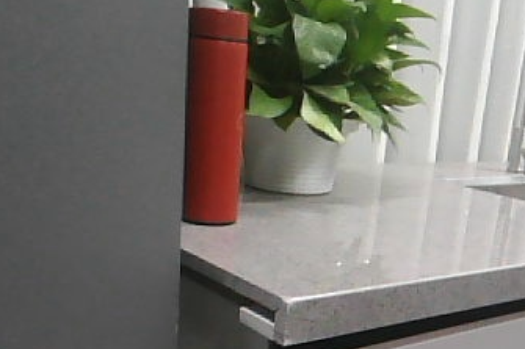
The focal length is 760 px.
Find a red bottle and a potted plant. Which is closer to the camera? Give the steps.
Red bottle: at (217, 30), depth: about 79.1 cm
Potted plant: at (331, 41), depth: about 97.6 cm
Comparison: 79.1 < 97.6
Closer to the camera: red bottle
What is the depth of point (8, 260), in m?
0.411
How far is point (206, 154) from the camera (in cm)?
84.3
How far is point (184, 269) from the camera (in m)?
0.768
